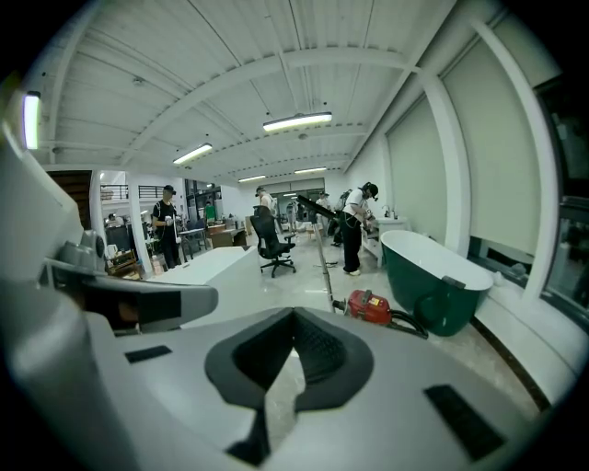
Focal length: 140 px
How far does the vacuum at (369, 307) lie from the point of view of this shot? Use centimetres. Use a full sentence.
The vacuum at (369, 307) lies at roughly 74.2 cm from the camera.
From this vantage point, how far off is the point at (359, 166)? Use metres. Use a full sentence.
The point at (359, 166) sits 3.930 m from the camera.
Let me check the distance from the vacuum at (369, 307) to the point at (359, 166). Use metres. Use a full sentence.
The actual distance between the vacuum at (369, 307) and the point at (359, 166) is close to 4.472 m.
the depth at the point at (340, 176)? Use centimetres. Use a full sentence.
Looking through the camera, the point at (340, 176) is about 495.0 cm away.
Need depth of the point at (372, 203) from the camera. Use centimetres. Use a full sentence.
The point at (372, 203) is at a depth of 337.7 cm.
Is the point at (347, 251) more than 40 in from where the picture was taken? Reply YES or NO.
YES
